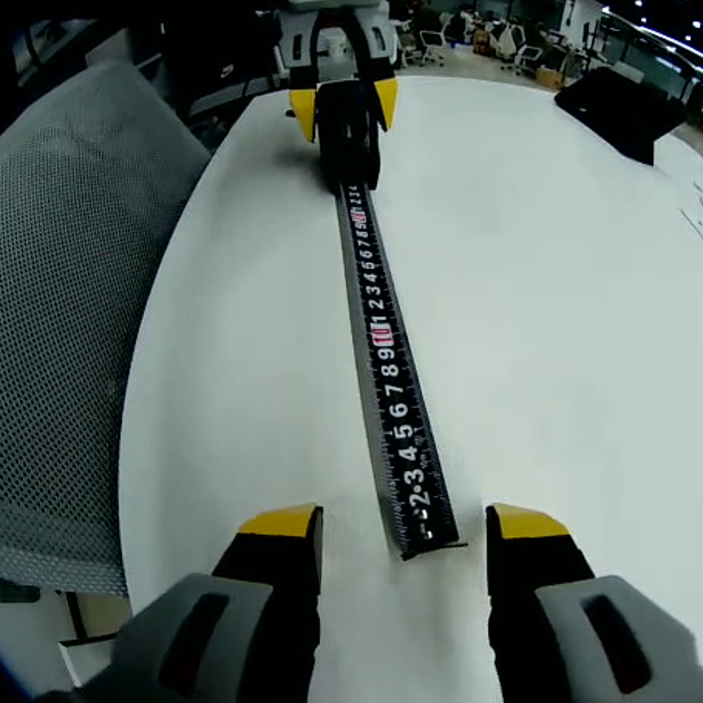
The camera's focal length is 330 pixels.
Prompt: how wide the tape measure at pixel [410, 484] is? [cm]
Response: About 2.7 centimeters.

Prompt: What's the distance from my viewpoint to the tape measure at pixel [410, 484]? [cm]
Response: About 12.6 centimeters.

